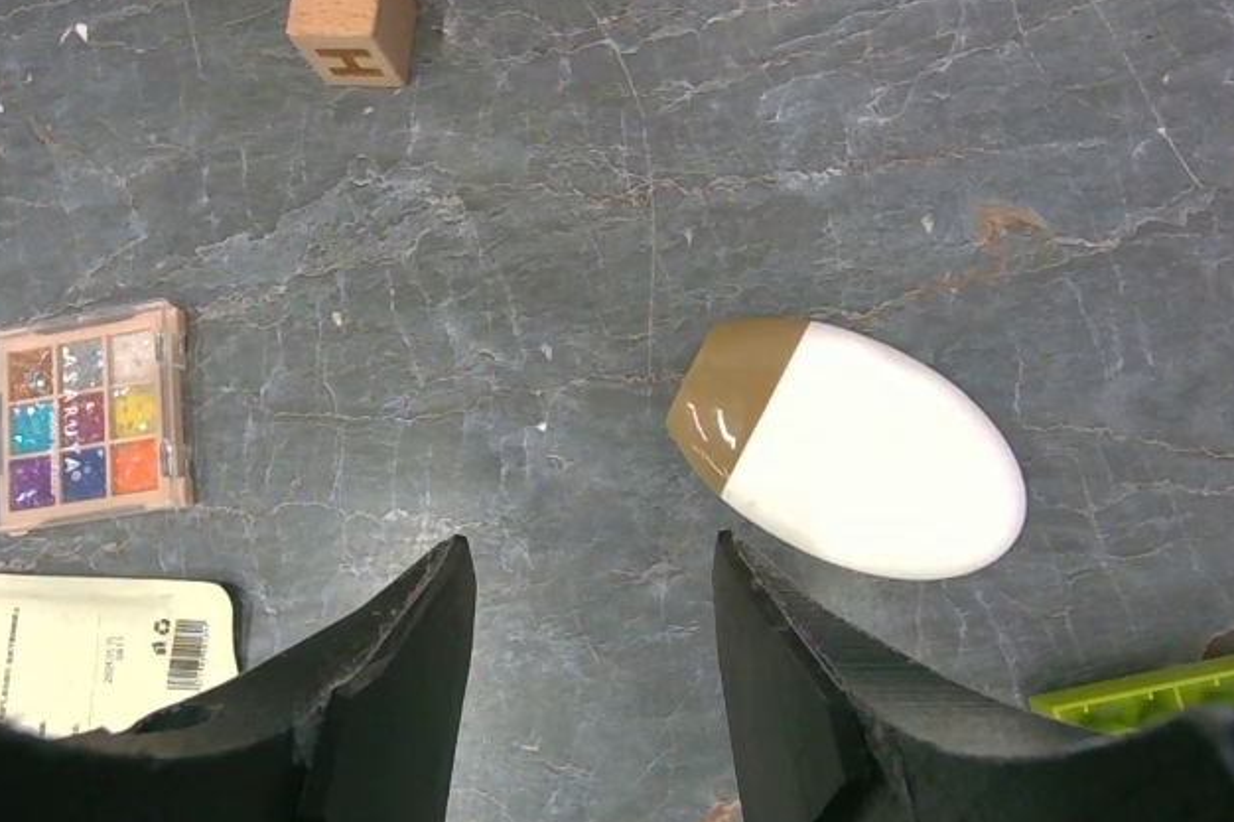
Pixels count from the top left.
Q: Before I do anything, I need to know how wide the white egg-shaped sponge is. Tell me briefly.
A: Somewhere near 6.0 centimeters.
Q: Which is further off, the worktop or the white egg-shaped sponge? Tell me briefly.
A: The worktop, by depth.
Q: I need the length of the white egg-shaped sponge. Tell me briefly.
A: 10.0 centimeters or so.
